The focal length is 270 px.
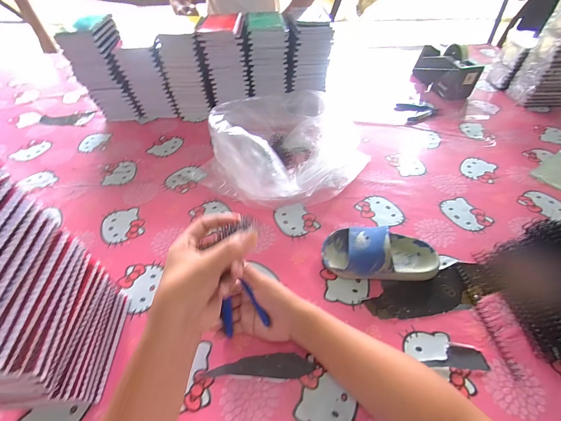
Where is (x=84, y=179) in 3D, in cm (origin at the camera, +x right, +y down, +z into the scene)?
(-42.6, -6.7, 58.3)

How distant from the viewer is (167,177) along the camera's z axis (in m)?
0.579

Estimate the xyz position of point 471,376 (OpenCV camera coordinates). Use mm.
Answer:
(236, 205, 331)

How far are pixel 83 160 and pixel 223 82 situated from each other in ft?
1.245

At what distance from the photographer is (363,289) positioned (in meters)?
0.408

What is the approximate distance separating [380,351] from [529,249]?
282 millimetres

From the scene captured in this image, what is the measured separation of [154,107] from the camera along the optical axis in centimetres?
72.5

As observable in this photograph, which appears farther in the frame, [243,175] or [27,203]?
[243,175]

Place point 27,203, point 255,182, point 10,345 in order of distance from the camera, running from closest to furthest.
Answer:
point 10,345 < point 27,203 < point 255,182

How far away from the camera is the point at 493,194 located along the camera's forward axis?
542 millimetres

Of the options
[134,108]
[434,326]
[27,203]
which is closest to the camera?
[27,203]

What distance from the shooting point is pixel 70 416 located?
12.30 inches

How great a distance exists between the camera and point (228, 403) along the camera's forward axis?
0.318 meters

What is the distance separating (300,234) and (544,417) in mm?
368

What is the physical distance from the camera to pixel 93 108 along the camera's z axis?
30.56 inches

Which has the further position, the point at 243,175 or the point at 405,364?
the point at 243,175

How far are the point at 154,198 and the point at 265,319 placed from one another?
1.136 feet

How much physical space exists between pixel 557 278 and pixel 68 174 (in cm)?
88.8

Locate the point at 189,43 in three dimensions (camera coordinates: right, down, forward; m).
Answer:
(-0.203, -0.373, 0.601)

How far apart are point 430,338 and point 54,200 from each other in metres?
0.709

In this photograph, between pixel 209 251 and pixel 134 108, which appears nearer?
pixel 209 251

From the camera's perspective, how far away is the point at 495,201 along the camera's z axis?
528 millimetres

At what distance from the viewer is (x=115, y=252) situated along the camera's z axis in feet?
1.505
